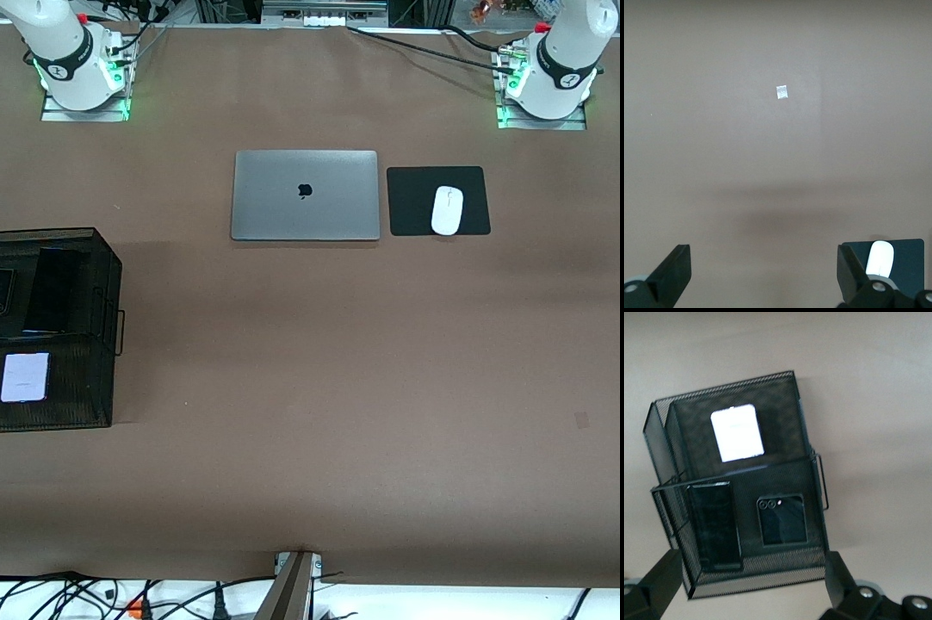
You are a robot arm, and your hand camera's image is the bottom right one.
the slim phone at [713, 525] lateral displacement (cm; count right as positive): -9.4
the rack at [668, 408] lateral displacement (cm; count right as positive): -18.0
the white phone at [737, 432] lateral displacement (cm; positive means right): -5.6
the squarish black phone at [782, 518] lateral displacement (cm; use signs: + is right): +2.9
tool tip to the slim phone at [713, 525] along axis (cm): 28.0
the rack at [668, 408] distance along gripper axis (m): 0.317
